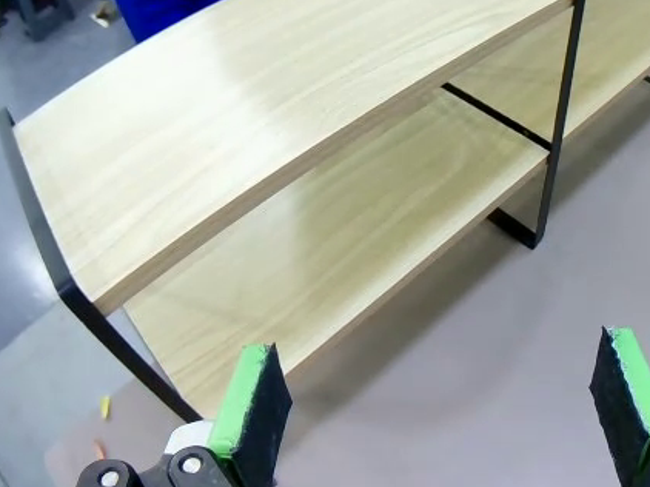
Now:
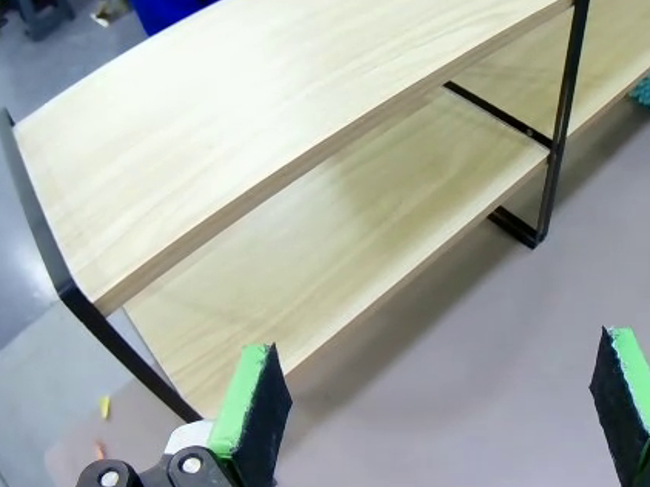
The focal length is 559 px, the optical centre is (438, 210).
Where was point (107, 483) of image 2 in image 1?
on the gripper
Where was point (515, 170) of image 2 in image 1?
[514, 170]
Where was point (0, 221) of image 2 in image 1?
[0, 221]
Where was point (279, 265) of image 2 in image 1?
[279, 265]
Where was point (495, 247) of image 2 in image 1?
[494, 248]
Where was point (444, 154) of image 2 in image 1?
[443, 155]
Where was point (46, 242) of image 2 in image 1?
[46, 242]
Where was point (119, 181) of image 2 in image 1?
[119, 181]
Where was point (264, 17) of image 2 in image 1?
[263, 18]
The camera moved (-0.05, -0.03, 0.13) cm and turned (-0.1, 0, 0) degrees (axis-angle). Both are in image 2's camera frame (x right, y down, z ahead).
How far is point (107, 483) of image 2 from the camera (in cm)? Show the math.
Match in image 1: it moves with the camera, so can't triangulate
Estimated depth ≈ 8.1 cm
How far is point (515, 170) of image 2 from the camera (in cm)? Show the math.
Match in image 1: (514, 170)
Lens distortion: small
Corrected for the turn = (514, 170) rotated by (0.1, 0, 0) degrees = (514, 169)
Disparity in x = 514 - 515 = -1 px, too small to triangulate
Estimated depth ≈ 52.9 cm
